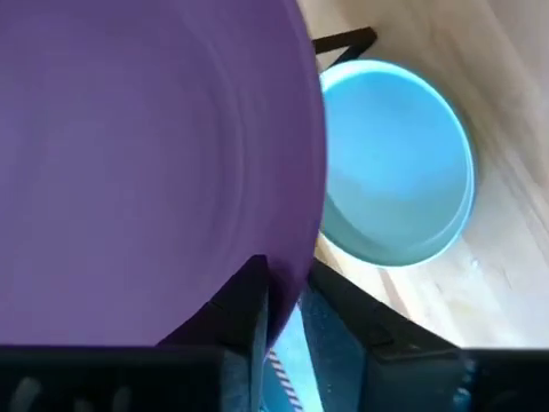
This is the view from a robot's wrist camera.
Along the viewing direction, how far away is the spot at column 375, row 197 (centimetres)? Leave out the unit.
35.5
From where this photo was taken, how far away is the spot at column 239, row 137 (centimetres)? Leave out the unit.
11.5
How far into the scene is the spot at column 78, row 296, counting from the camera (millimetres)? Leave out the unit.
134
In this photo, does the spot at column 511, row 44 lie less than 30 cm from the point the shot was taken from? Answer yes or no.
yes
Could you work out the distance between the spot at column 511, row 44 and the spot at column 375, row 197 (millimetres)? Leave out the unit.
158
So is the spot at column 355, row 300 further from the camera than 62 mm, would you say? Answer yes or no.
yes
